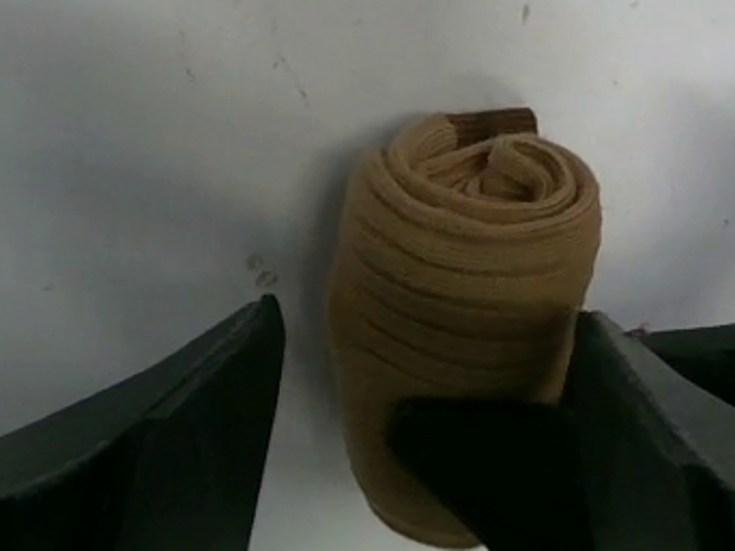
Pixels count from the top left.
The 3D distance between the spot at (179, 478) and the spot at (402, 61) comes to 10.9 cm.
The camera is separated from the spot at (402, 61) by 18.0 cm.
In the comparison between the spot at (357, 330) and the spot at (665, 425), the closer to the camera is the spot at (665, 425).
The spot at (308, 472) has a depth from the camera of 21.4 cm.
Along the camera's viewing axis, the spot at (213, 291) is 18.2 cm out.
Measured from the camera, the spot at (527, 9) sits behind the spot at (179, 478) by 8.8 cm.
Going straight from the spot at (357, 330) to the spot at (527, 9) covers 8.4 cm.
